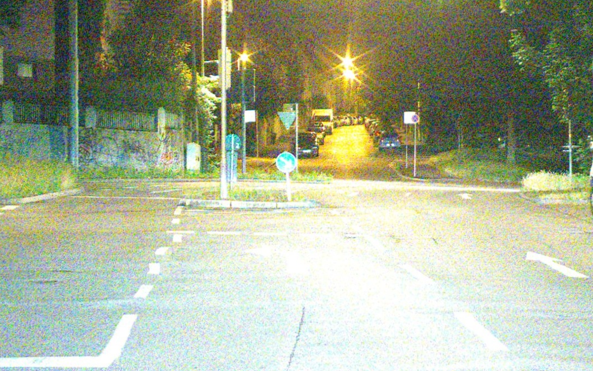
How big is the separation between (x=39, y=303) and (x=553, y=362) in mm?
5815

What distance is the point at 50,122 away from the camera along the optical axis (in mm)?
68178

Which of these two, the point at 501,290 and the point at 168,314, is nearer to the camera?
the point at 168,314

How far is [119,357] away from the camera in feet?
43.5

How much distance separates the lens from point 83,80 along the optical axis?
80.3m

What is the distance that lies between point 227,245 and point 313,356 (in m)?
12.6

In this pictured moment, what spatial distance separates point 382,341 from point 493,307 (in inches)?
115

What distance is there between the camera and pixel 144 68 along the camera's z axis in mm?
76929

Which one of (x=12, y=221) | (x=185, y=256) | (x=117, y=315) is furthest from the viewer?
(x=12, y=221)

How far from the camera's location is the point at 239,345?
14181 mm

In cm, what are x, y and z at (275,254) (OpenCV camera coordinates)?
(-26, 86, 2405)

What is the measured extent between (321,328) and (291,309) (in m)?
1.50

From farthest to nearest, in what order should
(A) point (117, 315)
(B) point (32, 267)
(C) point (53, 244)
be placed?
(C) point (53, 244) → (B) point (32, 267) → (A) point (117, 315)

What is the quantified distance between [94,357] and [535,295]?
6.73 m

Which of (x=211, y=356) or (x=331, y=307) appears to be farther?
(x=331, y=307)

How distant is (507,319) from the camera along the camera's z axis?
16.3m

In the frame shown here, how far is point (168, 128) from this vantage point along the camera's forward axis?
72800 mm

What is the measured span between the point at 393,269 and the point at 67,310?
6.23m

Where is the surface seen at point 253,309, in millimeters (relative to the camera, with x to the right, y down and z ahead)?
(-375, 1088, 16963)

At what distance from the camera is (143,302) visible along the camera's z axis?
56.7 feet

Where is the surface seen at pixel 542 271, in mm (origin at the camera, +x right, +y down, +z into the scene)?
(2868, 997, 22260)

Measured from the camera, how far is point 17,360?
1308 cm

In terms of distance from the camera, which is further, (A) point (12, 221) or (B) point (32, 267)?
(A) point (12, 221)
